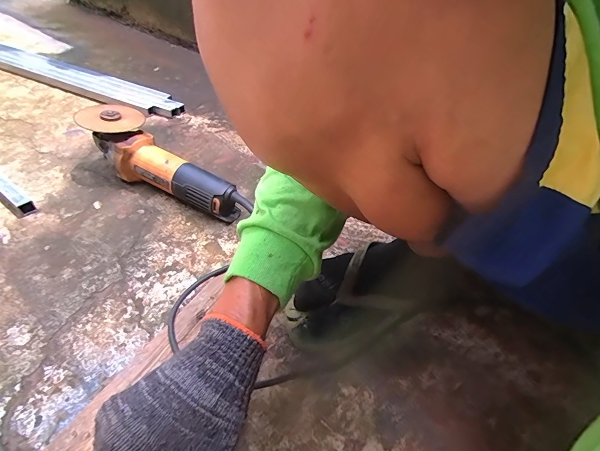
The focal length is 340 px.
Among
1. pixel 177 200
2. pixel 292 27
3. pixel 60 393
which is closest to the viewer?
pixel 292 27

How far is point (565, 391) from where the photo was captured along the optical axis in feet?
1.22

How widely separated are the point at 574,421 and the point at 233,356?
1.227 ft

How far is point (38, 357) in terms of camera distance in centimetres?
35.2

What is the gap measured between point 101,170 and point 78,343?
331 mm

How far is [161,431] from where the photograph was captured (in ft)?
0.63

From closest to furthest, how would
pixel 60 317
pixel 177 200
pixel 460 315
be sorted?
1. pixel 60 317
2. pixel 460 315
3. pixel 177 200

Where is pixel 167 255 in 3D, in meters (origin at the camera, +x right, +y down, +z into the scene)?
(-0.181, 0.041, 0.466)

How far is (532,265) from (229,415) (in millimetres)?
197

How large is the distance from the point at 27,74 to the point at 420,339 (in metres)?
1.00

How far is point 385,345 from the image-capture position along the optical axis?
39.7 cm

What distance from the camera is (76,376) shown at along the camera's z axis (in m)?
0.34

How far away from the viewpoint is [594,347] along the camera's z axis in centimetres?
39.0

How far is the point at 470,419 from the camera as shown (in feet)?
1.13

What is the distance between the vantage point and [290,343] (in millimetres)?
385

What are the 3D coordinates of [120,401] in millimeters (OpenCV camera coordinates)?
(-109, 106, 207)

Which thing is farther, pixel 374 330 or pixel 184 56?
pixel 184 56

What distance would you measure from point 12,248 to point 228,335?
39.5cm

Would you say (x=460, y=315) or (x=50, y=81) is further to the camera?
(x=50, y=81)

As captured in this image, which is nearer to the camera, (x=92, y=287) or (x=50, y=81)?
(x=92, y=287)

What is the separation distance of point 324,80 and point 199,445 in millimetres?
206

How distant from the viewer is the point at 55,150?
2.017 feet

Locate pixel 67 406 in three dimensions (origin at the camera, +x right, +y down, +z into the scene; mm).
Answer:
(-219, 170, 322)
